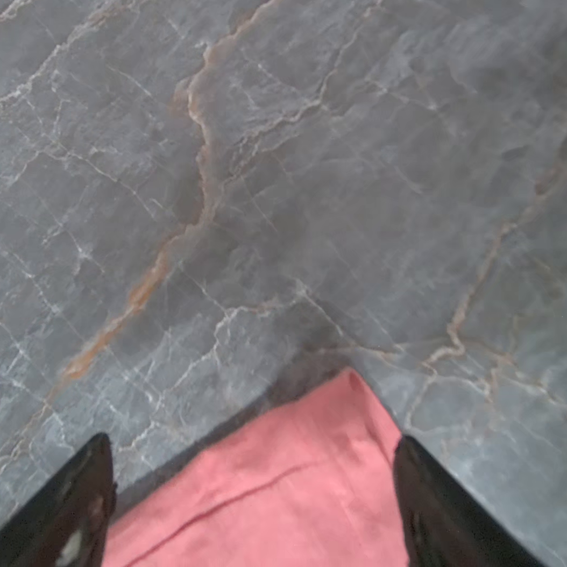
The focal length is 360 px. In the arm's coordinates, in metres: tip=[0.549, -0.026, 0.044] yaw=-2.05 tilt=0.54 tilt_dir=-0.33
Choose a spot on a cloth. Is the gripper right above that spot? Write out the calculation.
Cloth: at (283, 496)
Where the gripper would land: (258, 407)
Error right in the picture ≈ 0.008 m
Error up in the picture ≈ -0.026 m
Picture right, in the arm's axes = (cos(yaw), sin(yaw)) = (cos(-2.05), sin(-2.05)) = (-0.461, -0.887)
Picture up, in the arm's axes = (-sin(yaw), cos(yaw)) = (0.887, -0.461)
Move = error right × picture right + error up × picture up = 0.008 × (-0.461, -0.887) + (-0.026) × (0.887, -0.461) = (-0.027, 0.005) m
Target = tip + move = (0.549, -0.026) + (-0.027, 0.005) = (0.522, -0.021) m
Length of the move = √((-0.027)² + 0.005²) = 0.027 m
Lined up (within 0.02 m)? 0.027 ≥ 0.02, so no
